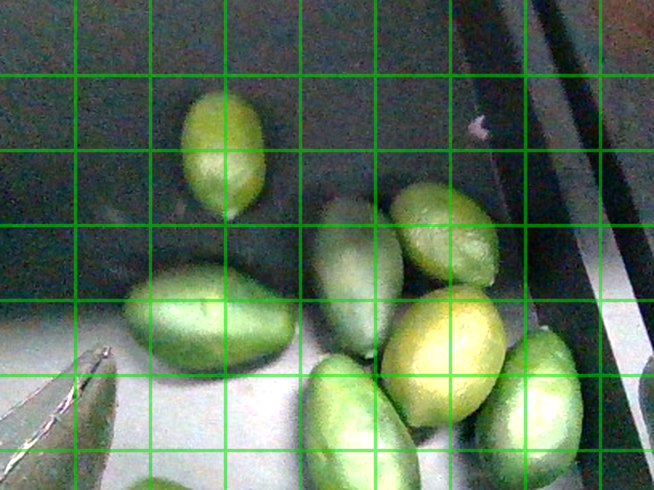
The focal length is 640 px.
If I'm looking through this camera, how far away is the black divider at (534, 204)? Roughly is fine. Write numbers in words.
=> forty-one centimetres
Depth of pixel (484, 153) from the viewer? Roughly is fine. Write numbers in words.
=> forty-eight centimetres
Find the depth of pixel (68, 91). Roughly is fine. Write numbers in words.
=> forty-five centimetres
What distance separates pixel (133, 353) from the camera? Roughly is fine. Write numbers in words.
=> thirty-eight centimetres
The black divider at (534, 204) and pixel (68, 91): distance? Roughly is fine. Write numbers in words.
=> thirty-three centimetres
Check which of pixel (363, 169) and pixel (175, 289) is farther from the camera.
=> pixel (363, 169)
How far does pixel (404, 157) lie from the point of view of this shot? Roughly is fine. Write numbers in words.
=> forty-six centimetres
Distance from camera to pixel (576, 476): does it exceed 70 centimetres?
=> no
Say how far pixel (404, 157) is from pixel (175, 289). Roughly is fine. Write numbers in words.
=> twenty centimetres
